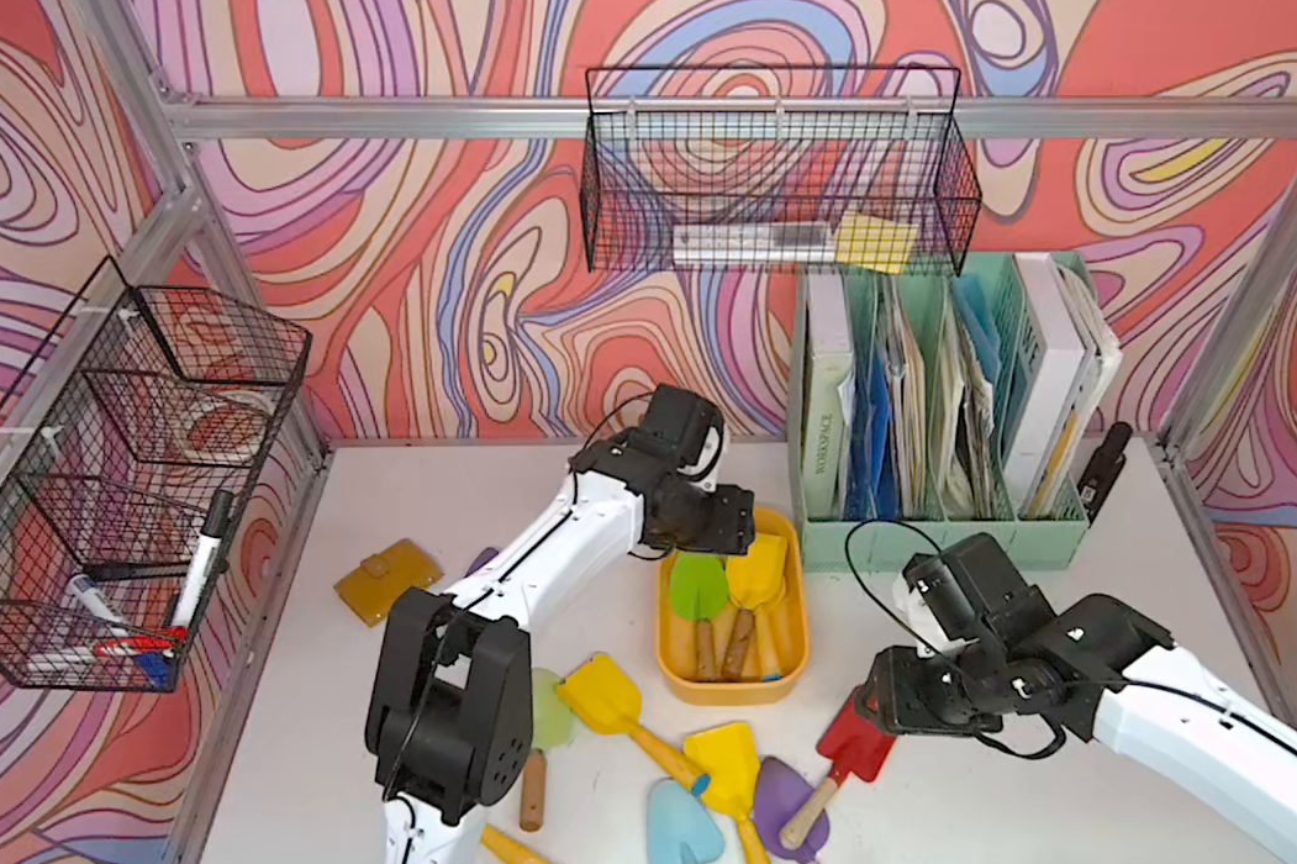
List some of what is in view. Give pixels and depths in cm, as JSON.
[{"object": "black stapler", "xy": [1107, 462], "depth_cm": 117.1}, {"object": "white book in organizer", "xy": [1068, 393], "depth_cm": 98.5}]
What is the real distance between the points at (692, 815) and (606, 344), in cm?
59.3
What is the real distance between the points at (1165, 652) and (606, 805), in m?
0.563
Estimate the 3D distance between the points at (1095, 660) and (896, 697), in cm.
18.1
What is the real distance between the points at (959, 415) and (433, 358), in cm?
65.9
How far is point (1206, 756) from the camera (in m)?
0.495
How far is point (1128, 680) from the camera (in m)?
0.530
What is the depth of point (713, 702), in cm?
97.3
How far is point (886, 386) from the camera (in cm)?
96.9
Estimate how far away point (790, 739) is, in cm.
95.1
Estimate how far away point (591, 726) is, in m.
0.953
